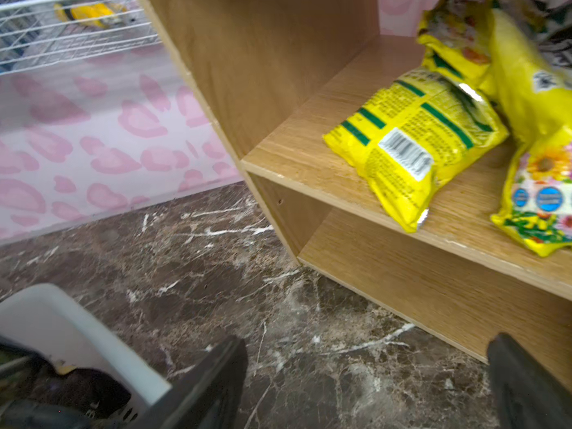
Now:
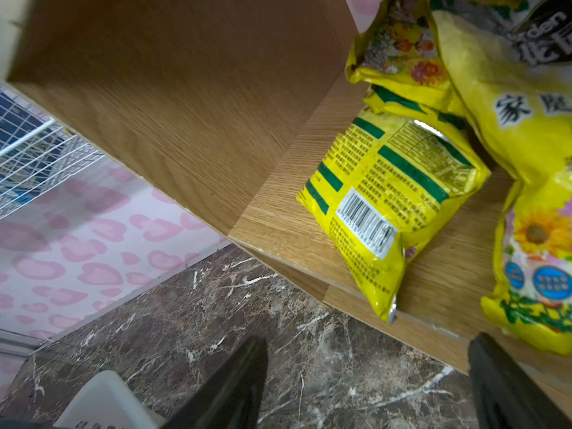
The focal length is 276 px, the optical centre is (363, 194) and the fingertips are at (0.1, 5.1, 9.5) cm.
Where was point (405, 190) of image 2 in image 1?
[443, 135]
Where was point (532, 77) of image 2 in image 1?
[553, 69]
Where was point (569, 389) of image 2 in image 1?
[542, 278]
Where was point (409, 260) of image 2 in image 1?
[435, 189]
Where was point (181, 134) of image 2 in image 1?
[229, 47]
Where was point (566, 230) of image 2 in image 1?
[566, 161]
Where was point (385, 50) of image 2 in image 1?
[441, 30]
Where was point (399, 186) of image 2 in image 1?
[438, 131]
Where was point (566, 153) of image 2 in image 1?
out of view
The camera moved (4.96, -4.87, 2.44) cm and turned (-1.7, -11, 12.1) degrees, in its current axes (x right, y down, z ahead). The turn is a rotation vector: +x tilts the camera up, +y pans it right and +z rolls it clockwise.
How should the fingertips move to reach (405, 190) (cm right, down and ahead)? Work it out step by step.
Same point in image 1: (443, 135)
Lens distortion: small
Corrected for the turn = (443, 135) rotated by (1.7, 11, -12.1) degrees = (488, 99)
Disparity in y = 99 - 190 = -91 px
Pixels from centre = 99 - 194 = -95 px
Depth = (focal length · move down - pixels from centre · move ahead) / disparity = (276 · (-4.87) - (-95) · 2.44) / (-91) = (-1344.12 - (-231.8)) / (-91) = -1112.32 / (-91) = 12.2 cm
Right of the camera = (x - centre x) · depth / focal length = (405 - 363) · 12.2 / 276 = 1.9 cm
Down from the camera = (y - centre y) · depth / focal length = (190 - 194) · 12.2 / 276 = -0.2 cm
From the fingertips = (right, down, depth) - fingertips = (1.9, -0.2, 12.2) - (0.1, 5.1, 9.5) = (1.8, -5.3, 2.7) cm
Between the fingers? no
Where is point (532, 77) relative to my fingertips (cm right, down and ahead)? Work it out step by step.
Same point in image 1: (553, 69)
Lens distortion: small
Corrected for the turn = (553, 69) rotated by (1.7, 11, -12.1) degrees = (608, -13)
Disparity in y = -13 - 77 = -90 px
Pixels from centre = -13 - 194 = -207 px
Depth = (focal length · move down - pixels from centre · move ahead) / disparity = (276 · (-4.87) - (-207) · 2.44) / (-90) = (-1344.12 - (-505.08)) / (-90) = -839.04 / (-90) = 9.3 cm
Right of the camera ≈ 5.7 cm
Down from the camera ≈ -3.7 cm
From the fingertips = (right, down, depth) - fingertips = (5.7, -3.7, 9.3) - (0.1, 5.1, 9.5) = (5.6, -8.8, -0.2) cm
Between the fingers? no
